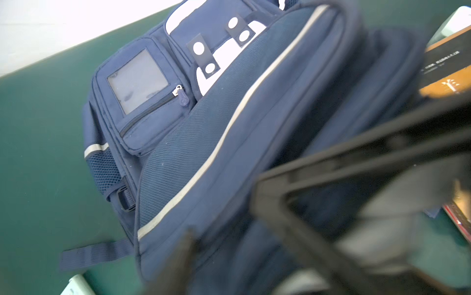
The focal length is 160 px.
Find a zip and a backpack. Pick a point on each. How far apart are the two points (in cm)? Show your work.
Zip: at (174, 93), depth ~ 22.8 cm
Backpack: at (170, 120), depth ~ 22.1 cm
Difference in the image plane ~ 3.5 cm
Depth difference = 22.8 - 22.1 = 0.7 cm
Straight-line distance = sqrt(difference in the image plane**2 + depth difference**2) = sqrt(3.5**2 + 0.7**2) = 3.6 cm
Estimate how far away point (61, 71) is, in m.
0.361
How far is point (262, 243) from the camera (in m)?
0.100
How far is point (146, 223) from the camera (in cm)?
13.4
